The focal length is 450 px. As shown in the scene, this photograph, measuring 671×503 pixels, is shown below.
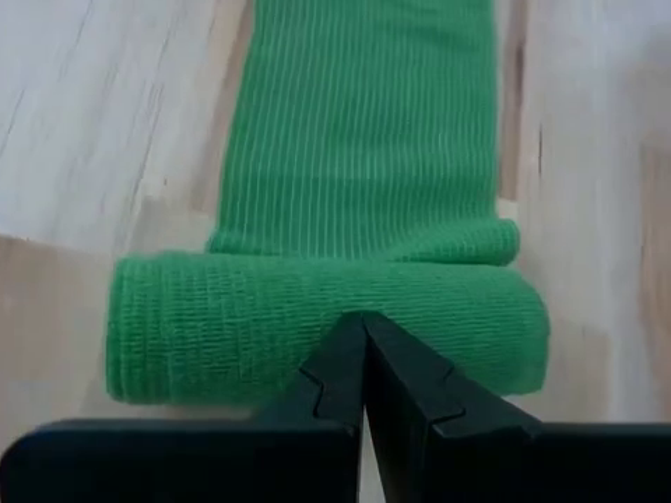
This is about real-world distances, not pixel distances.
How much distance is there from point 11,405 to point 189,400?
4.7 cm

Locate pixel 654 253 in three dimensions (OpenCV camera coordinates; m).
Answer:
(0.133, 0.001, 0.190)

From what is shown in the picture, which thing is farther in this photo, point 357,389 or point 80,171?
point 80,171

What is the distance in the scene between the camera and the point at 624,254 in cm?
18.5

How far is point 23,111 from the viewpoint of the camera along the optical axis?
0.129m

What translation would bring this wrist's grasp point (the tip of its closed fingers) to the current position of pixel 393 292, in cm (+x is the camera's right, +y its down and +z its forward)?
(0.8, -1.0, 0.6)

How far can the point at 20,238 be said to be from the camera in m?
0.121

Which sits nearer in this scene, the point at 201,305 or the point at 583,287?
the point at 201,305

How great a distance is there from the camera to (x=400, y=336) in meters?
0.089

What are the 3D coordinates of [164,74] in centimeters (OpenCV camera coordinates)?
(-5.5, -5.7, 14.4)

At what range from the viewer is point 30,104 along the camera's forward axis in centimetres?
13.0

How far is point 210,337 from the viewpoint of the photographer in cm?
10.3

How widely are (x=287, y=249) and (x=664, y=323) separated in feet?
0.511

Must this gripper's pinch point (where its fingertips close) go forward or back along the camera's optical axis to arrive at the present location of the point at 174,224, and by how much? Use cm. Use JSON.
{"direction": "forward", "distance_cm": 2.5}

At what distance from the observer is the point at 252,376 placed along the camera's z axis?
0.348 ft

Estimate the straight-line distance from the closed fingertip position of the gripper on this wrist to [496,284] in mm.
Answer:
42

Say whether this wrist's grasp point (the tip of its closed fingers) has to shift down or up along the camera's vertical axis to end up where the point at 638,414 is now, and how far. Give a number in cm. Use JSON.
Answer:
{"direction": "down", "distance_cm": 4.0}

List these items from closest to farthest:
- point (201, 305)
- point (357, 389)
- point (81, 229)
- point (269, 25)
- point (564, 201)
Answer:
point (357, 389), point (201, 305), point (81, 229), point (269, 25), point (564, 201)

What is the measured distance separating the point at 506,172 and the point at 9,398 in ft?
0.580

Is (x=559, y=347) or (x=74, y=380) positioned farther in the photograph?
(x=559, y=347)

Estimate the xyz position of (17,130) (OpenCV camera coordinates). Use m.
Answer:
(-0.092, -0.035, 0.127)

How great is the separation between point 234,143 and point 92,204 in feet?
0.152

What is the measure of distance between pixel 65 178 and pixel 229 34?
73 millimetres

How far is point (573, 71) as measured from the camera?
201 millimetres

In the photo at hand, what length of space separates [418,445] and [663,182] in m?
0.199

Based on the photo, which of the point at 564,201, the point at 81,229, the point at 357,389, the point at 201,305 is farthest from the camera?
the point at 564,201

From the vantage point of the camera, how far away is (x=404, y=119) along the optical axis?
0.549ft
